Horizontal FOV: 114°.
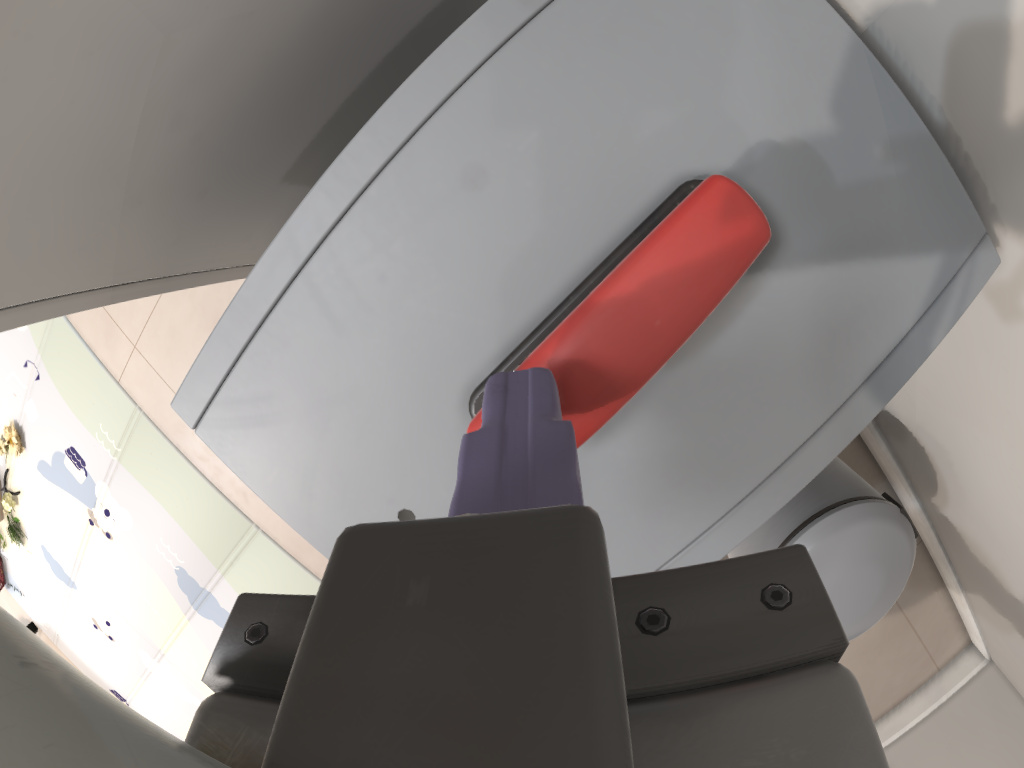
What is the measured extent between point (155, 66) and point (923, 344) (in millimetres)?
399

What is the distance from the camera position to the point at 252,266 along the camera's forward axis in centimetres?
43.3

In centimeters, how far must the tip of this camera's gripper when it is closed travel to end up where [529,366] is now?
2.0

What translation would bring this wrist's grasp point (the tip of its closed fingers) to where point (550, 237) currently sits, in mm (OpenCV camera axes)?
(12, -70, 56)

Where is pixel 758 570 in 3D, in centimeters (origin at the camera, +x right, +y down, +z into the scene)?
(3.5, 2.7, 6.5)

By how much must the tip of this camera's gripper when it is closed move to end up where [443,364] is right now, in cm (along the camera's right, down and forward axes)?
(-3.5, -1.6, 7.4)

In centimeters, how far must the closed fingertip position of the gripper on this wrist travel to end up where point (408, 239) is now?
10.6

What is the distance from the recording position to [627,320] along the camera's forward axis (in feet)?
0.543

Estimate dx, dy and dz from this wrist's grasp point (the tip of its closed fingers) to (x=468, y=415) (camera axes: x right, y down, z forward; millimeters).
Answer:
(-25, 7, 80)

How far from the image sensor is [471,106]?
200 mm

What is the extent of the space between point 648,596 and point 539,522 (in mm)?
25

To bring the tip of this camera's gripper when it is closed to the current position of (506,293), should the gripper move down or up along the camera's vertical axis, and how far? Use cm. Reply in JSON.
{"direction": "up", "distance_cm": 4.7}

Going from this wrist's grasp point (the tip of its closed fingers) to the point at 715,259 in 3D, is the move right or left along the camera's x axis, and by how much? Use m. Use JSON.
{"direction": "right", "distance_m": 0.066}

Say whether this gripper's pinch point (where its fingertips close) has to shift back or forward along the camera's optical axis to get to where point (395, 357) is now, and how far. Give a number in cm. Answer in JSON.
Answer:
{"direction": "forward", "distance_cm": 7.5}

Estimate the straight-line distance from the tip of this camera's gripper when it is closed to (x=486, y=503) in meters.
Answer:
0.059

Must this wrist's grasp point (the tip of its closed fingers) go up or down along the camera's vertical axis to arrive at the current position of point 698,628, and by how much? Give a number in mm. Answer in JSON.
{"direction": "down", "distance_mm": 25}

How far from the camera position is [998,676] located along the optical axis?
83.9 centimetres

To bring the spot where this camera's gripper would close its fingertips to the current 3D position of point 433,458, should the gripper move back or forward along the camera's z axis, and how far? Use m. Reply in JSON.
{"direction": "forward", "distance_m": 0.087}

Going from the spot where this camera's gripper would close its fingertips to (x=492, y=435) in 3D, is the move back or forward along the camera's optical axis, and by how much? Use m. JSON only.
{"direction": "back", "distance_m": 0.035}

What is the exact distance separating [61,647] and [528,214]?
2.393 meters
